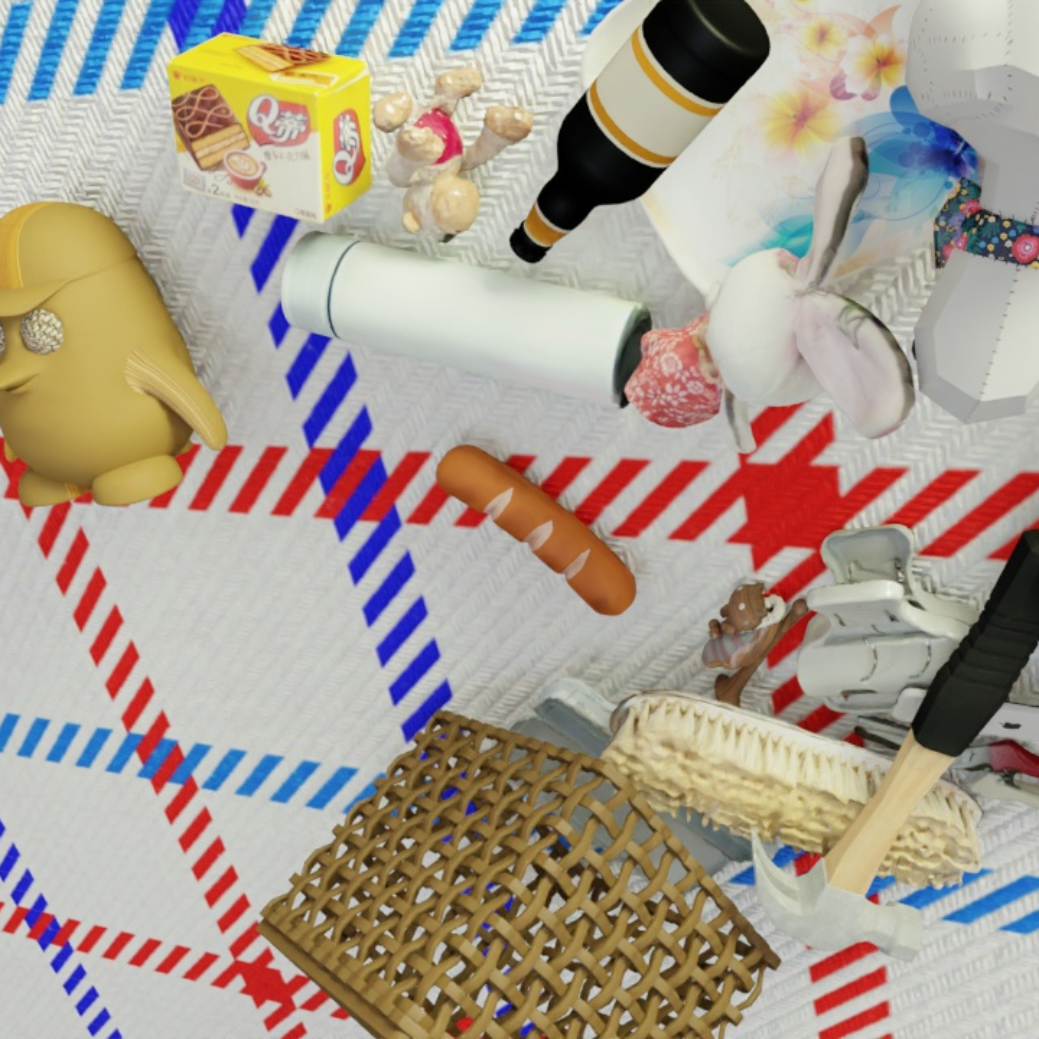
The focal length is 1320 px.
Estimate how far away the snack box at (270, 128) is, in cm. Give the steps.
Opposite edges: (173, 128), (370, 128)
Actual size across the line of sight: about 12.0 cm
Apparent size = 370 - 173 = 197 px
Depth = focal length * actual size / apparent size = 1320 * 12.0 / 197 = 80.4 cm
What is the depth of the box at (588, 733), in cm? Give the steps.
Opposite edges: (535, 695), (749, 854)
Actual size across the line of sight: about 20.7 cm
Apparent size = sqrt((749 - 535)^2 + (854 - 695)^2) = 267 px
Depth = focal length * actual size / apparent size = 1320 * 20.7 / 267 = 102.3 cm
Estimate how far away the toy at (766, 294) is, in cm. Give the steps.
Opposite edges: (860, 137), (862, 436)
Actual size across the line of sight: about 16.2 cm
Apparent size = sqrt((862 - 860)^2 + (436 - 137)^2) = 299 px
Depth = focal length * actual size / apparent size = 1320 * 16.2 / 299 = 71.5 cm
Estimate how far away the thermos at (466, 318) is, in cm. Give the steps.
Opposite edges: (281, 273), (641, 357)
Actual size across the line of sight: about 23.0 cm
Apparent size = sqrt((641 - 281)^2 + (357 - 273)^2) = 370 px
Depth = focal length * actual size / apparent size = 1320 * 23.0 / 370 = 82.1 cm
